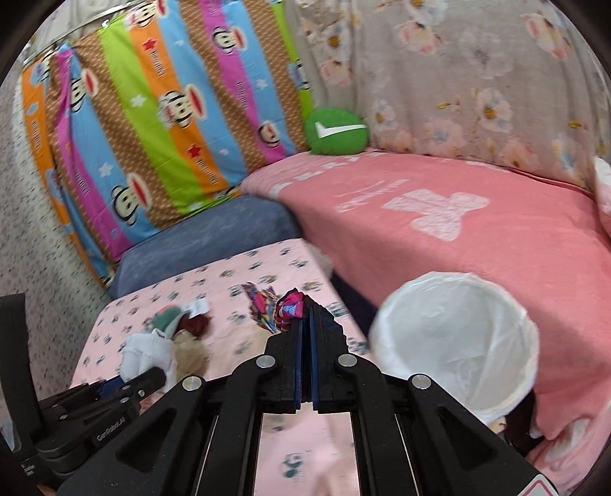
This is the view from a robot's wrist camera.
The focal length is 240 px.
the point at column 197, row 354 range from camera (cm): 30.1
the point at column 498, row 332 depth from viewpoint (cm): 28.2
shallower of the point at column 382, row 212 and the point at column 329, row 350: point at column 329, row 350
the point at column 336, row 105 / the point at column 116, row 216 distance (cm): 128.8
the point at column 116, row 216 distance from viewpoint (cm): 76.5
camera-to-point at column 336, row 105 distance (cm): 117.5
